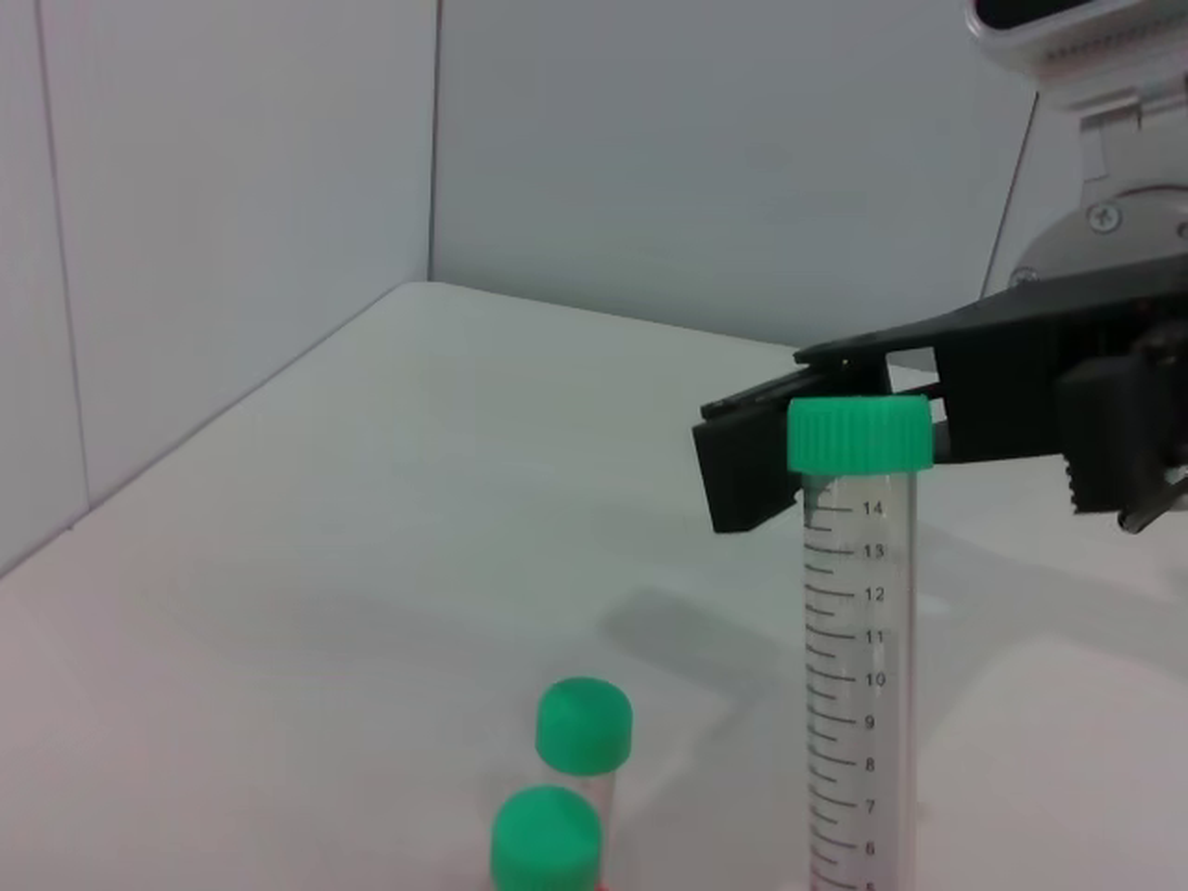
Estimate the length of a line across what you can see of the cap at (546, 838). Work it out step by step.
Actual size ≈ 2.0 cm
Edges: (492, 838), (600, 838)
Size in the image = 600 − 492 = 108 px
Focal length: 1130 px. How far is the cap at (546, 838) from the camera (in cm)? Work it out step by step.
Depth = focal length × actual size ÷ size in the image = 1130 × 2.0 ÷ 108 = 20.9 cm
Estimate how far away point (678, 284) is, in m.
0.745
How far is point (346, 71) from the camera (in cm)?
59.9
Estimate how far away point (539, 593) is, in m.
0.472
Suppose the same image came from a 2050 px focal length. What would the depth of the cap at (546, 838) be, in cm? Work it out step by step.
Depth = focal length × actual size ÷ size in the image = 2050 × 2.0 ÷ 108 = 38.0 cm
